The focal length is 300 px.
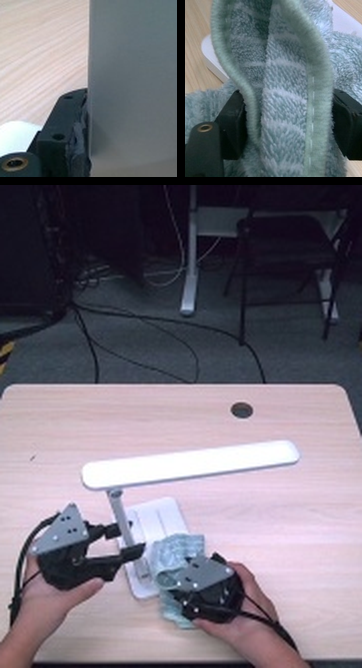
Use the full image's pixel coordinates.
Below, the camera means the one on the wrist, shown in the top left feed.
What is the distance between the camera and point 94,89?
8.0 cm

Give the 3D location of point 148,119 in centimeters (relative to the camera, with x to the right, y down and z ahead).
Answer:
(1.6, 0.8, 8.0)

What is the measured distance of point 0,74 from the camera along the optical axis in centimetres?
34.9

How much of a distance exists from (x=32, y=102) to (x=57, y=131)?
0.793 feet

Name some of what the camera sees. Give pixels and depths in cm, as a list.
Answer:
- stem (176,73): 6.9 cm

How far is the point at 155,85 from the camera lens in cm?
7.3

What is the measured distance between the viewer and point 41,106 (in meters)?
0.309

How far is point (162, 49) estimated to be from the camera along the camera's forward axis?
0.218ft

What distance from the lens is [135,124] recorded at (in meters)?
0.082

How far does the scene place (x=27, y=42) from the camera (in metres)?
0.407

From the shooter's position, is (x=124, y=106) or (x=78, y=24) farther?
(x=78, y=24)

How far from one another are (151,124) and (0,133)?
0.220 m

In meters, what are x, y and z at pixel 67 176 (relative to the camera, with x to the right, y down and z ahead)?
(-0.005, 0.021, 0.073)

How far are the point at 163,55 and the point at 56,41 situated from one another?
35.7 centimetres

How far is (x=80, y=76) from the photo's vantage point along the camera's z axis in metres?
0.353

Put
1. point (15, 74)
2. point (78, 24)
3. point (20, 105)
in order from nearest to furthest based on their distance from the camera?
1. point (20, 105)
2. point (15, 74)
3. point (78, 24)

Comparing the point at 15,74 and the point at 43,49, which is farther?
the point at 43,49
